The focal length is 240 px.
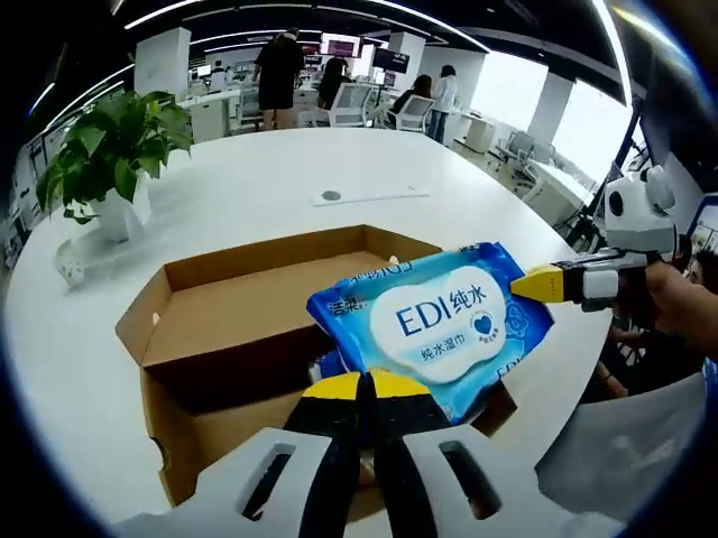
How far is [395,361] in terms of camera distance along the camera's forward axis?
12.7 centimetres

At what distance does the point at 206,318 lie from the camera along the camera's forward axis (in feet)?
0.626

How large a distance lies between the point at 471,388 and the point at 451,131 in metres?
4.462

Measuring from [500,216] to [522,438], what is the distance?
557mm

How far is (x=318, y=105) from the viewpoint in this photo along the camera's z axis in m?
2.144

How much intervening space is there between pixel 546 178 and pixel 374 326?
2.345 m

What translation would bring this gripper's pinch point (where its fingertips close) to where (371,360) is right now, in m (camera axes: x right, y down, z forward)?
(0.005, 0.002, 0.001)

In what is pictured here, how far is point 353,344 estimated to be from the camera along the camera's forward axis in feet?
0.422

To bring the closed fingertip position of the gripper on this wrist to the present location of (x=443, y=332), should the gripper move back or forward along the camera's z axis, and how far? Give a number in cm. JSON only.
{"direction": "forward", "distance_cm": 2.0}

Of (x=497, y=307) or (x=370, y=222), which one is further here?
(x=370, y=222)

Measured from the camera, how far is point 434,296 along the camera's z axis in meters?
0.158

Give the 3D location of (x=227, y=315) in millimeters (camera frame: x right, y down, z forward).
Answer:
(-136, 47, 198)

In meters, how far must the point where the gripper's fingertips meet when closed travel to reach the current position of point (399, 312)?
0.039

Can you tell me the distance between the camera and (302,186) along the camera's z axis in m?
0.498

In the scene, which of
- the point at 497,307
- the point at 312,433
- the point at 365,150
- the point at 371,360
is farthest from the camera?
the point at 365,150

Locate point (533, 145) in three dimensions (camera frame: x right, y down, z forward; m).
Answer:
(2.795, -2.054, 2.866)

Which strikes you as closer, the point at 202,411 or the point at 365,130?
the point at 202,411

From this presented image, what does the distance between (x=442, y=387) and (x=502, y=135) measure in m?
5.521

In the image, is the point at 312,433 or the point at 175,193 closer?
the point at 312,433

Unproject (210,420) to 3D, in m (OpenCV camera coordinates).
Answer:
(-0.165, 0.162, 0.168)

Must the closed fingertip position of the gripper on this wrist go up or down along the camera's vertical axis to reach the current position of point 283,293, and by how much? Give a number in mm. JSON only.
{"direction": "up", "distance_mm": 23}

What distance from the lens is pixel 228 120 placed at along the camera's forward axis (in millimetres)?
2200

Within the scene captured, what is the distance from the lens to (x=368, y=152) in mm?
710

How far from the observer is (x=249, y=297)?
231 mm

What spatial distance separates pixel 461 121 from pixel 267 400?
5076 millimetres

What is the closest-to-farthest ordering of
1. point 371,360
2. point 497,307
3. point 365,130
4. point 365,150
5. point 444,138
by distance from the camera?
point 371,360 < point 497,307 < point 365,150 < point 365,130 < point 444,138

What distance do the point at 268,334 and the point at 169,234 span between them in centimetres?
36.0
